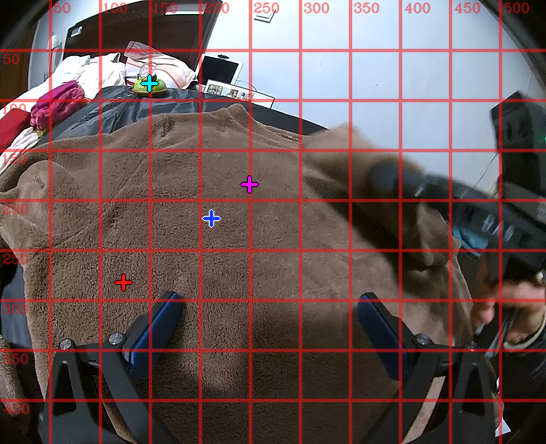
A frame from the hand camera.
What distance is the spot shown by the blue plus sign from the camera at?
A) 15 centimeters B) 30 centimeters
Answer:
A)
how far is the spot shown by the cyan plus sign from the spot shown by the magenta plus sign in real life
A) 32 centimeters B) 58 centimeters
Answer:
A)
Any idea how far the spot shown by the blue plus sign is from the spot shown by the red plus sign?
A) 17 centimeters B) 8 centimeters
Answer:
B)
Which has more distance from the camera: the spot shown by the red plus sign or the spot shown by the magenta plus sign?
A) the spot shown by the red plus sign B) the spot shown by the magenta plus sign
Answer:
B)
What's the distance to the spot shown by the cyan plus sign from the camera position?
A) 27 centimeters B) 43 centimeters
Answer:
A)
